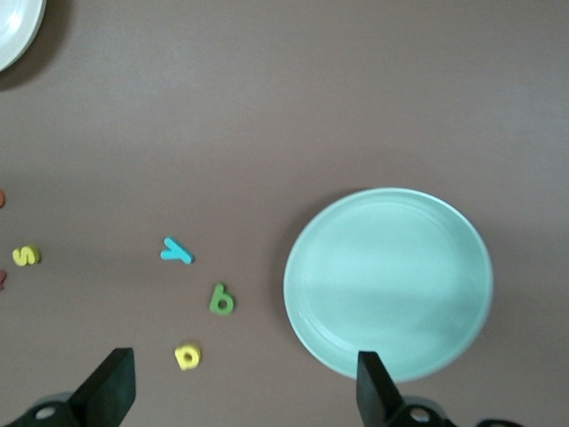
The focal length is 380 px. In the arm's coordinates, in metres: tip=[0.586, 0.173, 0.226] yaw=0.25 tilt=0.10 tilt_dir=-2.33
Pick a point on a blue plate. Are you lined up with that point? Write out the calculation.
Blue plate: pixel (387, 271)
Spot straight below the gripper: (281, 241)
Offset right in the picture ≈ 0.109 m
Offset up in the picture ≈ -0.030 m
Picture right, in the arm's axes = (cos(yaw), sin(yaw)) = (cos(0.25), sin(0.25)) = (0.969, 0.247)
Picture up, in the arm's axes = (-sin(yaw), cos(yaw)) = (-0.247, 0.969)
Move = offset right · picture right + offset up · picture up = 0.109 · (0.969, 0.247) + (-0.030) · (-0.247, 0.969) = (0.113, -0.002) m
Goal = tip + move = (0.586, 0.173) + (0.113, -0.002) = (0.699, 0.171) m
Length of the move = √(0.113² + (-0.002)²) = 0.113 m
Lined up (within 0.02 m)? 0.113 ≥ 0.02, so no
